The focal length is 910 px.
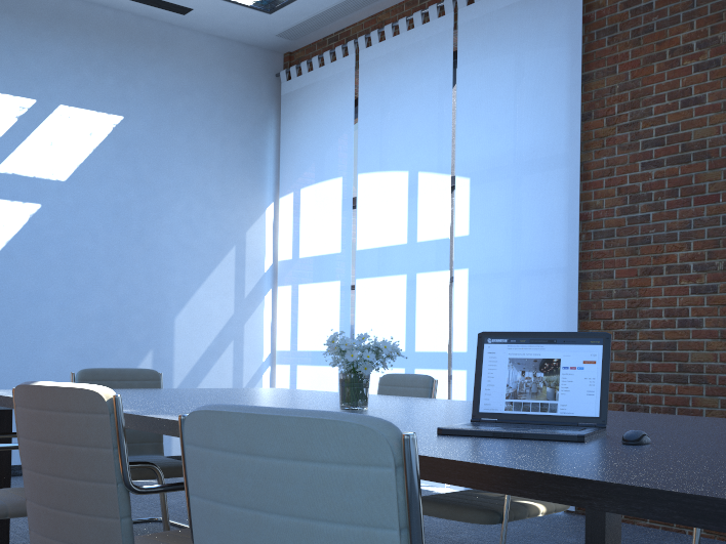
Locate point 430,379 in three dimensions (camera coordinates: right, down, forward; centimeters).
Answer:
(37, 59, 494)

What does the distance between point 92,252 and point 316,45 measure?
2.85m

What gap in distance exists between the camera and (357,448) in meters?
1.36

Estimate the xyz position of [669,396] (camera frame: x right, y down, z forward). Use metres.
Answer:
(1.84, 0.75, 5.33)

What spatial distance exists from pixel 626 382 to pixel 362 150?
11.0ft

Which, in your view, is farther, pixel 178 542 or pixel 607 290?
pixel 607 290

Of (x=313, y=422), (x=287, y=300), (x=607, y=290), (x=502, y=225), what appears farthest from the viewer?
(x=287, y=300)

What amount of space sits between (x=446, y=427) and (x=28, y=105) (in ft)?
21.0

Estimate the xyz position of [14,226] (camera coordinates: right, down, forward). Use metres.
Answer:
(-2.80, -0.35, 7.59)

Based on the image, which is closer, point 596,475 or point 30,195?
point 596,475

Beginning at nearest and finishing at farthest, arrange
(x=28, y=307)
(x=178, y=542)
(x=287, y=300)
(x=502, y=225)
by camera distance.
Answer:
(x=178, y=542) < (x=502, y=225) < (x=28, y=307) < (x=287, y=300)

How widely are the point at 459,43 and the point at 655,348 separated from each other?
114 inches

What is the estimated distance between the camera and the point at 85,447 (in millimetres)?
2518

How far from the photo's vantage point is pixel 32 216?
7685mm

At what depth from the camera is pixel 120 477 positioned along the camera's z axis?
2465 millimetres

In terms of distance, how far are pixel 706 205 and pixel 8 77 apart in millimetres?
5538

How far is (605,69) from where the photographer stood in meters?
5.94

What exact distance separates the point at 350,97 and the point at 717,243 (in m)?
3.91

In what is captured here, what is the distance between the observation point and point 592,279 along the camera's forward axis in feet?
19.3

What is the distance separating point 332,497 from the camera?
4.55 feet

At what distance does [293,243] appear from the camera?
871cm

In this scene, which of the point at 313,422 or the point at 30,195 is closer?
the point at 313,422

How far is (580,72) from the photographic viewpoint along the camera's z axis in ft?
19.7
